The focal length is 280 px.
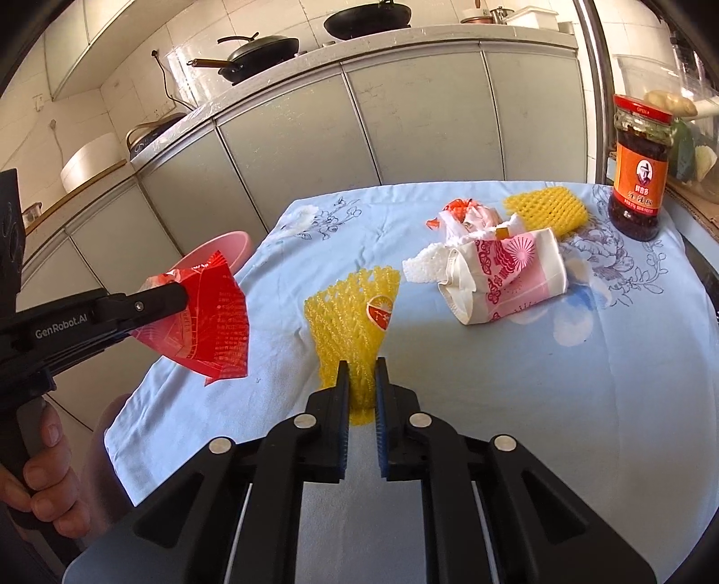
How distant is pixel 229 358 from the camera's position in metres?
0.16

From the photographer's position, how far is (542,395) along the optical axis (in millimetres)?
124

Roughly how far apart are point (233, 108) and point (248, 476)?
0.86 m

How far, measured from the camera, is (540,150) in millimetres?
655

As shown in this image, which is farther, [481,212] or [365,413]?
[481,212]

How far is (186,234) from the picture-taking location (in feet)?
2.81

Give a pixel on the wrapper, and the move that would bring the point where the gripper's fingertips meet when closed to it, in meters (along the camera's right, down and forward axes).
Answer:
(207,323), offset (-0.096, -0.020, 0.025)

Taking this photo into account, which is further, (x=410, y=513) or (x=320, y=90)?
(x=320, y=90)

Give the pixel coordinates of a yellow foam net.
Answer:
(354, 314)

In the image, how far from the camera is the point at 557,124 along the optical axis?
58.4 cm

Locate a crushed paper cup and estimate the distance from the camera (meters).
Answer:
[508, 279], 0.162 meters

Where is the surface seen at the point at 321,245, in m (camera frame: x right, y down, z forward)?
(-0.045, -0.059, 0.311)

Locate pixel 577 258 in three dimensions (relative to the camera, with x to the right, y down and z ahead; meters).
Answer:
(0.184, -0.032, 0.180)

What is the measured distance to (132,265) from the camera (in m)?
0.67

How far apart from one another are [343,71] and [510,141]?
1.718ft

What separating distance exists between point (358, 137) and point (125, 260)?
0.81 metres

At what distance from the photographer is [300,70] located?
0.53 meters

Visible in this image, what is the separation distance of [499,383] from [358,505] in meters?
0.10

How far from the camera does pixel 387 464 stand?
6.1 cm

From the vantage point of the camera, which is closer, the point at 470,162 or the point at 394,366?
the point at 394,366
